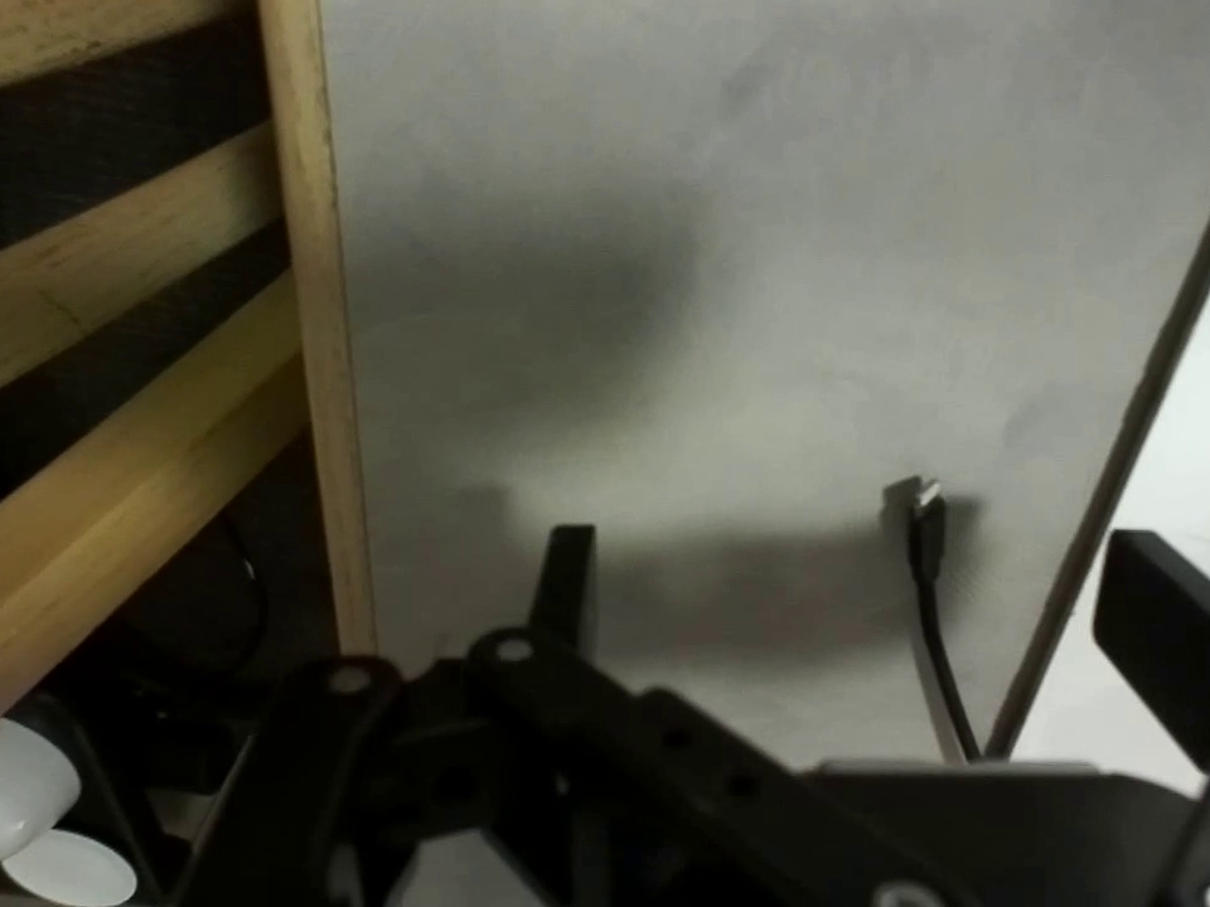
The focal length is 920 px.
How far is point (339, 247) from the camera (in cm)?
17.2
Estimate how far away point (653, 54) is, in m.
0.149
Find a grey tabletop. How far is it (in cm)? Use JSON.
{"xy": [807, 378], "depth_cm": 18.1}
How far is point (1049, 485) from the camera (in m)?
0.190
